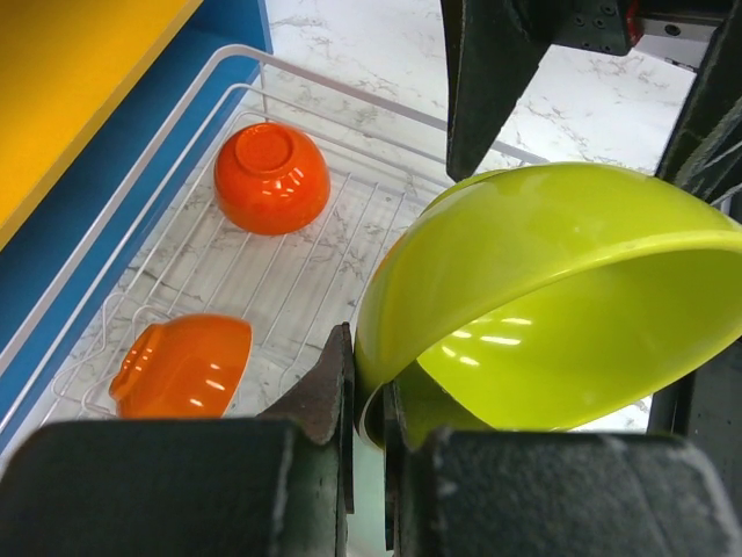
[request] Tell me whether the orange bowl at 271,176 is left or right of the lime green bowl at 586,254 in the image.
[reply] left
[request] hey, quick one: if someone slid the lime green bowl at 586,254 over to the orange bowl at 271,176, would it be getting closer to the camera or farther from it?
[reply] farther
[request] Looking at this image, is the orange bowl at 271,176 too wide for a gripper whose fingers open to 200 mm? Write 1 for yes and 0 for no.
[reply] 0
